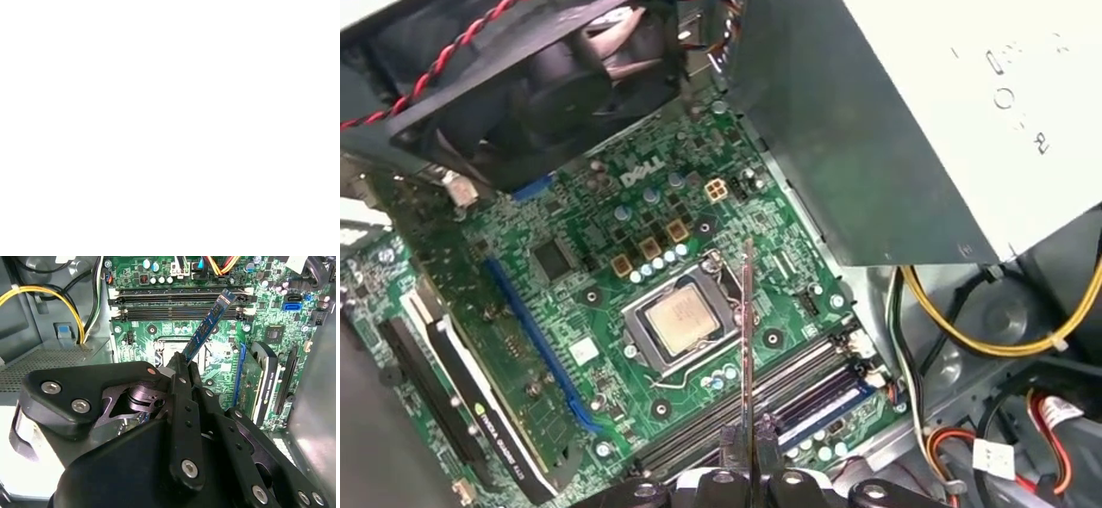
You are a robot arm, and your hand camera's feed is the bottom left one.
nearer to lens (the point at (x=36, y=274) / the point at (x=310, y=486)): point at (x=310, y=486)
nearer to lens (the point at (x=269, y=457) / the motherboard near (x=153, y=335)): point at (x=269, y=457)
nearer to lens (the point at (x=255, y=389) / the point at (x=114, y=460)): point at (x=114, y=460)
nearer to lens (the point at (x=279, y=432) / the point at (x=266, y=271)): point at (x=266, y=271)
